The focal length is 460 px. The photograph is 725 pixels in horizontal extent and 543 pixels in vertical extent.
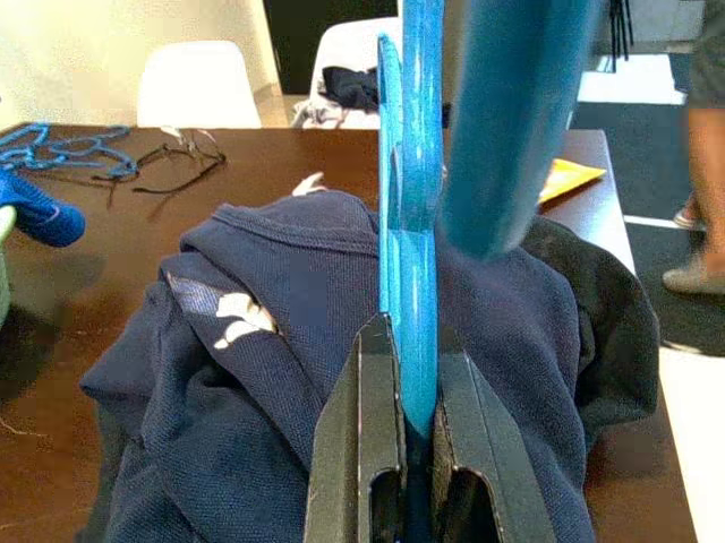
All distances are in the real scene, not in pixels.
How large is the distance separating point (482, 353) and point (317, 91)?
989 mm

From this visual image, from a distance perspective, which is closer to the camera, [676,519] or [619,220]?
[676,519]

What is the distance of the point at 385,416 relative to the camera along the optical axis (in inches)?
2.83

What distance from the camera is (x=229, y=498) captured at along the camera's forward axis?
15.3 cm

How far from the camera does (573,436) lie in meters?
0.168

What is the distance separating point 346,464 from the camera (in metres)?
0.067

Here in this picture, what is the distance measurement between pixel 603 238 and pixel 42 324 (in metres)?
0.467

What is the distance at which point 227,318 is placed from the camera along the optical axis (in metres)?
0.192

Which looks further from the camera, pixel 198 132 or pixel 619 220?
pixel 198 132

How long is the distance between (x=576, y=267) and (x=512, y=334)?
8.9cm

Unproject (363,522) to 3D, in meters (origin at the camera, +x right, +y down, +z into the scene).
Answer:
(0.000, 0.035, 0.061)

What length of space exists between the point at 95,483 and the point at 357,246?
0.206 metres

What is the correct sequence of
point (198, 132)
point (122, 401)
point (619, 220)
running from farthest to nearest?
point (198, 132) > point (619, 220) > point (122, 401)

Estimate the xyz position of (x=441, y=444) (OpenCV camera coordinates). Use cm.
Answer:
(1.2, 2.8, 7.1)

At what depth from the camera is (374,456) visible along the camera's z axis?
66 mm

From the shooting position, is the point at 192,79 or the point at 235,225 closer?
the point at 235,225

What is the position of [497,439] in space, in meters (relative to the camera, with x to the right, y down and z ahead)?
(0.021, 0.027, 0.070)

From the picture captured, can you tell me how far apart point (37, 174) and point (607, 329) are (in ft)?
2.407

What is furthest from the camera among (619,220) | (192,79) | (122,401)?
(192,79)

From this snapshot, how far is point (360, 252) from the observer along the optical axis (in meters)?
0.191

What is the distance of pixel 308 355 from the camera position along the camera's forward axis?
165 millimetres

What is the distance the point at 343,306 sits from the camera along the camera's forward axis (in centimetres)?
18.0

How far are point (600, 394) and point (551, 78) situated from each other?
21.2cm
